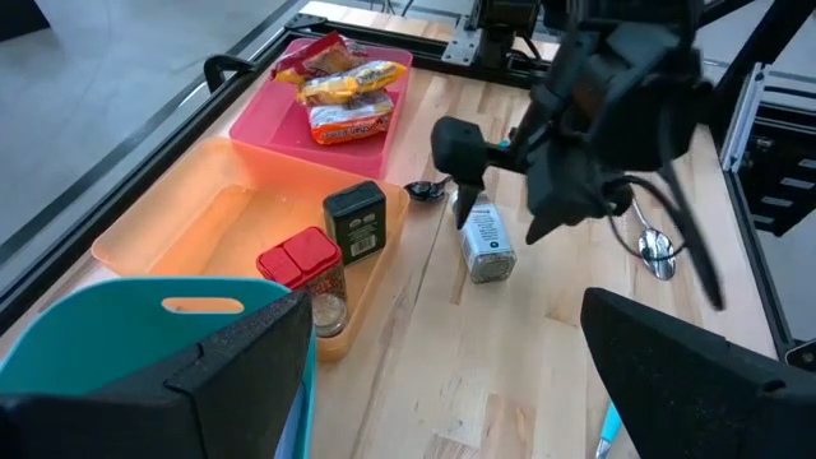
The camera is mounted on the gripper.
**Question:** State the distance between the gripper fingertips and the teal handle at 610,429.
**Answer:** 0.326 metres.

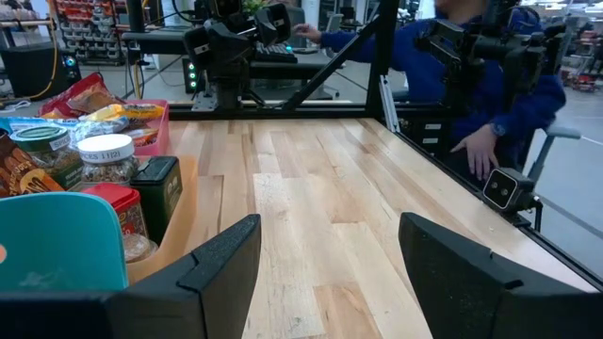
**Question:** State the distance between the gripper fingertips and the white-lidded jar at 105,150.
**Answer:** 0.253 metres.

